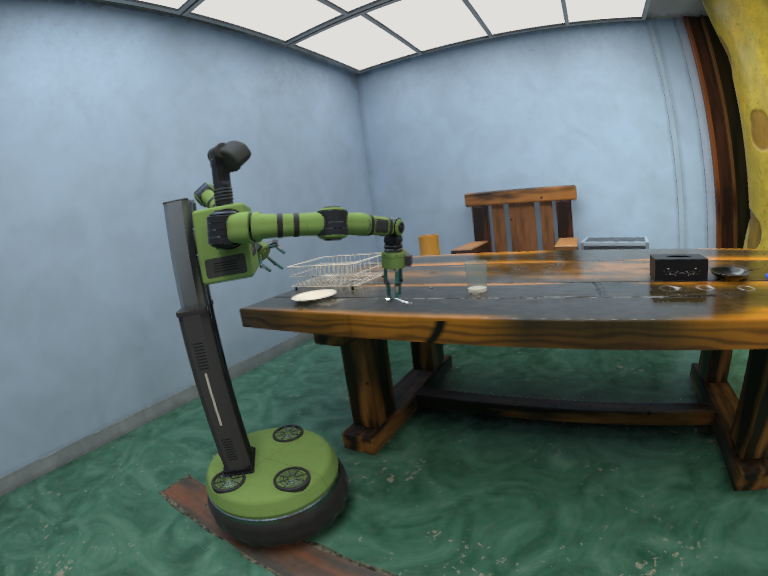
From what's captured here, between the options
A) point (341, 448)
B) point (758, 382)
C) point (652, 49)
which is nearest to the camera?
point (758, 382)

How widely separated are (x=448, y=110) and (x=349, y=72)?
4.437ft

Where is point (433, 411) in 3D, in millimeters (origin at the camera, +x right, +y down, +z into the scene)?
(273, 680, 2003)

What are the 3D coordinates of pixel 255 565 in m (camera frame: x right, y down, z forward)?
(-0.448, 0.968, 1.024)

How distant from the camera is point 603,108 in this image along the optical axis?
298.8cm

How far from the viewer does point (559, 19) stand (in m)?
2.78

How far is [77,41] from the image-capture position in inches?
58.11

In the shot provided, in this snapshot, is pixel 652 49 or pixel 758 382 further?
pixel 652 49

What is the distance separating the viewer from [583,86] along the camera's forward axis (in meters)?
3.02

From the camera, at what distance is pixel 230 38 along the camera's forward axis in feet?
8.42

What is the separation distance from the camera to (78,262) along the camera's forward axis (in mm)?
1720

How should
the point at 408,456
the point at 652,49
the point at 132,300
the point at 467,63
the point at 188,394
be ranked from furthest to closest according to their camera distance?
the point at 467,63 → the point at 652,49 → the point at 188,394 → the point at 132,300 → the point at 408,456

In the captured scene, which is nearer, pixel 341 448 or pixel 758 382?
pixel 758 382

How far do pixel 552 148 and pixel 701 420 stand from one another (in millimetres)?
2909

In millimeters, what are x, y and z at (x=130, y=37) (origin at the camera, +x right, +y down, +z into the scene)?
(-1755, -1734, 1804)

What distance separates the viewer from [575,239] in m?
3.06

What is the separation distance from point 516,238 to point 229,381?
3074 millimetres

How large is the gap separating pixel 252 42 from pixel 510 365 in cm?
342.9

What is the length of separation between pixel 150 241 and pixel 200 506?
1679 mm

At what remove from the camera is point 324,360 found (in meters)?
2.97

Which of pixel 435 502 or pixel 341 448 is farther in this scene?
pixel 341 448

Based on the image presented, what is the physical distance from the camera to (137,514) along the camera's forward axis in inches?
48.26

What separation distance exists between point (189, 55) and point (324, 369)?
2662mm
